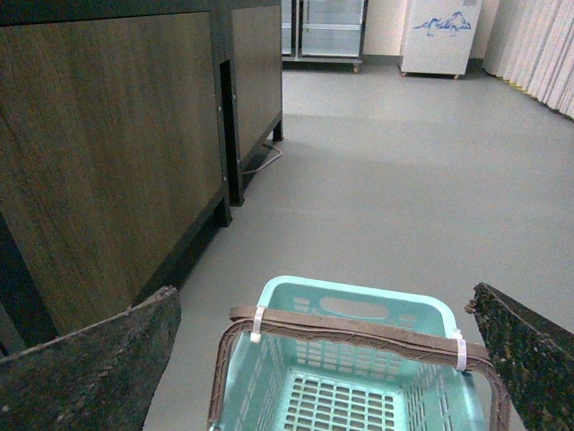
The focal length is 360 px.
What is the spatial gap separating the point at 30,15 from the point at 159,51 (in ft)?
0.881

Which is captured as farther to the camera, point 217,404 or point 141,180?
point 141,180

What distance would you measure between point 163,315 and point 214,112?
914 millimetres

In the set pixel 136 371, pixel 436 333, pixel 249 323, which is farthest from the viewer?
pixel 436 333

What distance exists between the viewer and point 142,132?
624mm

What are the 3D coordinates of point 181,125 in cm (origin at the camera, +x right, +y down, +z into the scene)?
(-22.6, -20.5, 76.9)

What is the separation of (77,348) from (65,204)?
1.565 feet

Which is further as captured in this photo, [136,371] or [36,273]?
[36,273]

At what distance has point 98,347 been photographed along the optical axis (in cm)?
7.1

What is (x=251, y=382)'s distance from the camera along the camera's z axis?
467 millimetres

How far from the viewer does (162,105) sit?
683 millimetres

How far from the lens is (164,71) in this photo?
26.73 inches

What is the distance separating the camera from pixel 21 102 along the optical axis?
15.62 inches

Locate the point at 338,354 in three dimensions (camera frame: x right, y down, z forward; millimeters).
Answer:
(89, 229, 613)

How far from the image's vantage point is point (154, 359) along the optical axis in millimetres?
86

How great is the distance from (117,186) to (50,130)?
0.481ft

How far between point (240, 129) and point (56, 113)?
0.692 m

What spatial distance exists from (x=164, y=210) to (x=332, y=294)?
0.386 metres

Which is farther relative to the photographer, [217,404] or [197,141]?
[197,141]

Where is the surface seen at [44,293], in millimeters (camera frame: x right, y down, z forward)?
(-308, 92, 450)

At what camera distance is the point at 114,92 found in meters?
0.544

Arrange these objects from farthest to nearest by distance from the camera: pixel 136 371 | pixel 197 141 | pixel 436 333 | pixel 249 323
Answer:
1. pixel 197 141
2. pixel 436 333
3. pixel 249 323
4. pixel 136 371

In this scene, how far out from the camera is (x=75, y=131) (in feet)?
1.562
